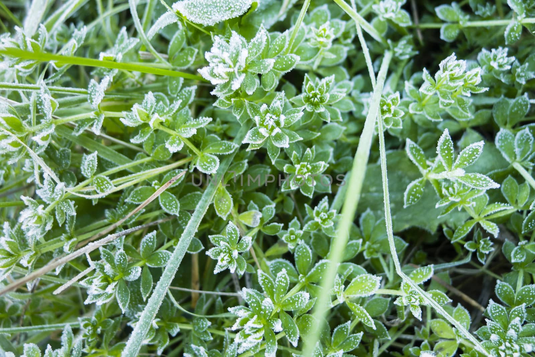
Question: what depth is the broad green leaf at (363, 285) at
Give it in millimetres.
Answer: It's 162 mm away.

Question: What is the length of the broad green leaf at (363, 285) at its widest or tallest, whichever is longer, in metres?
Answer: That's around 0.011 m.

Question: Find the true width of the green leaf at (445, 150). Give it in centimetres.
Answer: That'd be about 0.5 cm.

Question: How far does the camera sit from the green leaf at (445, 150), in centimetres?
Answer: It's 16.4 cm away.

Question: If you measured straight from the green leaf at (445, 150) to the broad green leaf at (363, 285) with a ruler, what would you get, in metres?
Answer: Best guess: 0.046 m.

